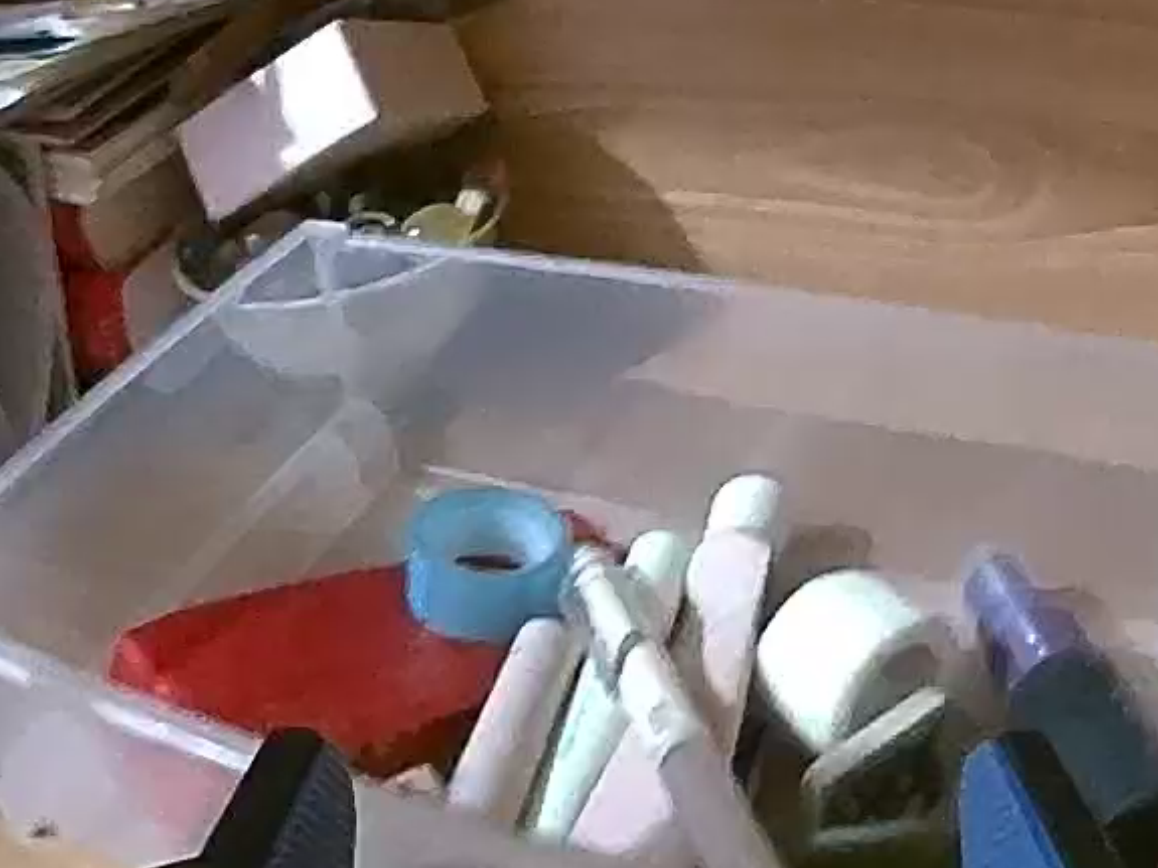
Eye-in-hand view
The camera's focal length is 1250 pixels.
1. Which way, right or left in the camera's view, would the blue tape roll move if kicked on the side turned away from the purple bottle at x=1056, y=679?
right
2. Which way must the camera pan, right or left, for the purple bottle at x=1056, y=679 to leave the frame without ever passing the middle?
left
